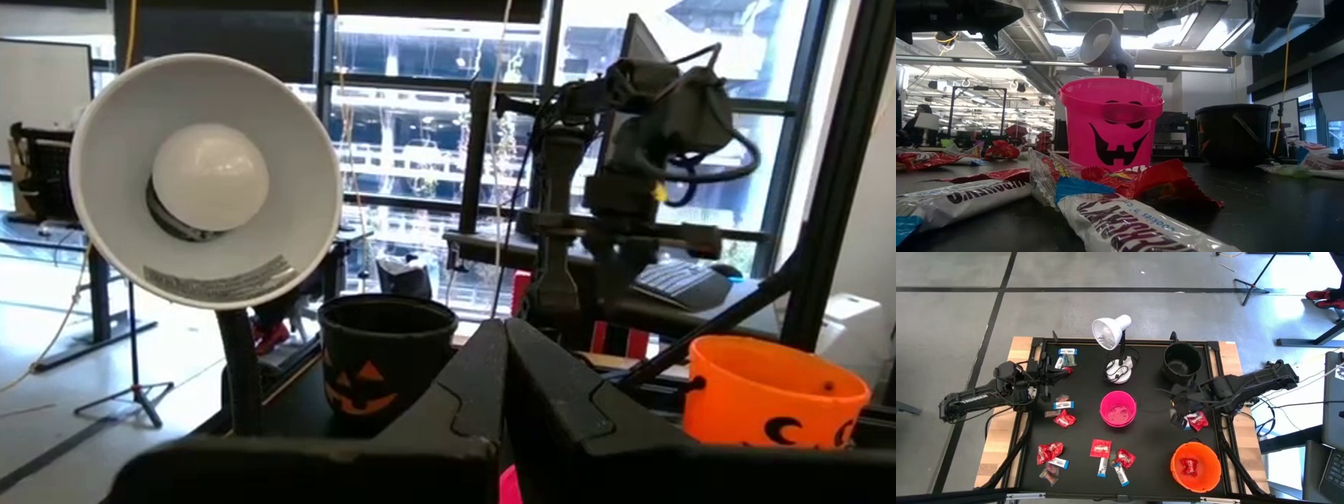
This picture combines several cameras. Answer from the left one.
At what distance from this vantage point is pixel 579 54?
3.096m

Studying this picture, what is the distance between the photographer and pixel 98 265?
2672 mm

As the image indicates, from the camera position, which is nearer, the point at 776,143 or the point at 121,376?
the point at 121,376

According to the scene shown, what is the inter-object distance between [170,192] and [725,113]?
448mm

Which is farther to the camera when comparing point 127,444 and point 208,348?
point 208,348

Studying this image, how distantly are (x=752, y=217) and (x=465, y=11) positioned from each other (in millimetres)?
2275

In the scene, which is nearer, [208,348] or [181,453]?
[181,453]

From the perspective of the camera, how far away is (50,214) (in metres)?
2.134

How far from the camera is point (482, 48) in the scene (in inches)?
123.55

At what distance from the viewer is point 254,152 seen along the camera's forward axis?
27.4 cm

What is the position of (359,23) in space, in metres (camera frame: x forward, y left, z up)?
(3.202, 0.584, 1.506)

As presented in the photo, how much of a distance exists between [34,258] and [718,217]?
477.9cm

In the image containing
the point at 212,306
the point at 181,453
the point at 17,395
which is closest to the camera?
the point at 181,453

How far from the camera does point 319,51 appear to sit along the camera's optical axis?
321.7 cm

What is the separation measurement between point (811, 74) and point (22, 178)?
4151 mm

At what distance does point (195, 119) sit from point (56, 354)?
306.7cm

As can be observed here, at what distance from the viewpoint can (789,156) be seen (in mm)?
3009

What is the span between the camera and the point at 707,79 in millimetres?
439

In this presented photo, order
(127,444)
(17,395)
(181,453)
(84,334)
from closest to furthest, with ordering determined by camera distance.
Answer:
(181,453)
(127,444)
(17,395)
(84,334)

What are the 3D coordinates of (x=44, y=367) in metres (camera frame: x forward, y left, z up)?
(2.410, 2.055, -0.584)

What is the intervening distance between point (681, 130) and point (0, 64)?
4309mm

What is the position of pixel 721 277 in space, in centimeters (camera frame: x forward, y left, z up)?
(129.0, -72.3, -7.0)

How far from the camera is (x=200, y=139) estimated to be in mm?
255
